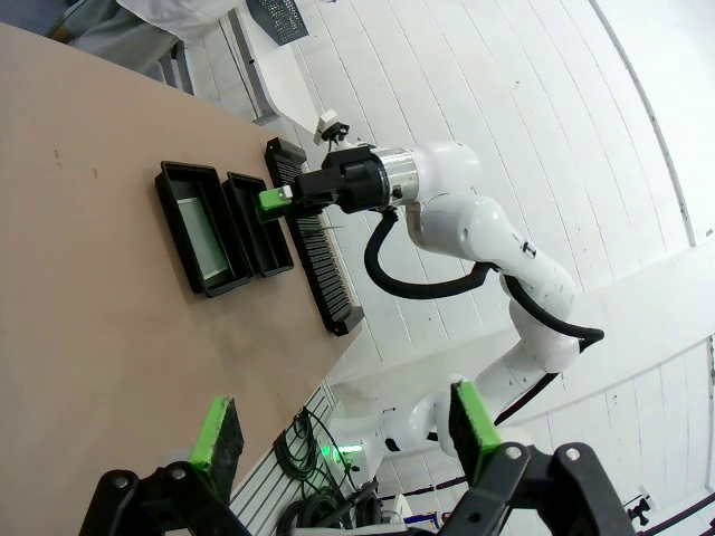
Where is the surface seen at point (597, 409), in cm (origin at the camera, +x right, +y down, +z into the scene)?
(129.3, 73.2, 182.3)

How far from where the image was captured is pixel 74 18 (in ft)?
3.052

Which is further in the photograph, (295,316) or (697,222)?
(697,222)

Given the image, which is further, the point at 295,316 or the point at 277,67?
the point at 277,67

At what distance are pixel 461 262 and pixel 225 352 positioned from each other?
165.0 cm

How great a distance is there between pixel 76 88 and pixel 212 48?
2.301 metres

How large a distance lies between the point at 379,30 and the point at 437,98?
1.766 feet

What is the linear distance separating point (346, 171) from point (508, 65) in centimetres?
180.1

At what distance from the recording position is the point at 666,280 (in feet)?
5.394

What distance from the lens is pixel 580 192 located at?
70.42 inches

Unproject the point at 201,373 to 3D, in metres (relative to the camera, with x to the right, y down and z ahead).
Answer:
(-0.190, 0.123, 0.462)

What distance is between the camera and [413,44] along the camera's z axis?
1.949 metres

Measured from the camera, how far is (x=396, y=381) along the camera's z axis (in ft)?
6.911

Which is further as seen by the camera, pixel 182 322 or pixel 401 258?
pixel 401 258

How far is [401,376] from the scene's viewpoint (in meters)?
2.099

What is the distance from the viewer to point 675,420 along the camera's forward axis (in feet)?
5.517

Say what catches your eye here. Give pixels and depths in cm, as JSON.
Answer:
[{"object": "worktop", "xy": [78, 290], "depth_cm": 32.1}]

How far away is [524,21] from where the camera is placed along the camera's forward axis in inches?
69.43
